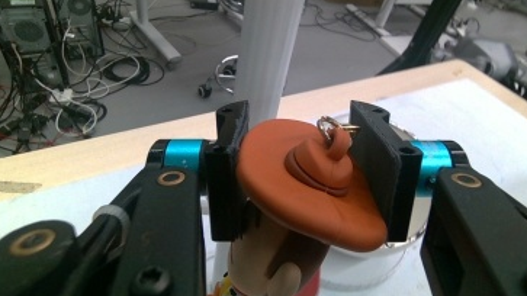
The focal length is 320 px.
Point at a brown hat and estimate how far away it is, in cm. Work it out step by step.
Pixel: (302, 180)
Endpoints: (236, 170), (369, 193)
Apparent size = √((369 − 236)² + (193 − 170)²) = 135 px
True size ≈ 3.8 cm
Depth = focal length × true size ÷ apparent size = 320 × 3.8 ÷ 135 = 9.0 cm
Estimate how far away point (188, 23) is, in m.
1.90
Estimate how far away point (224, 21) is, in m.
2.02
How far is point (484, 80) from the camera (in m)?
0.70
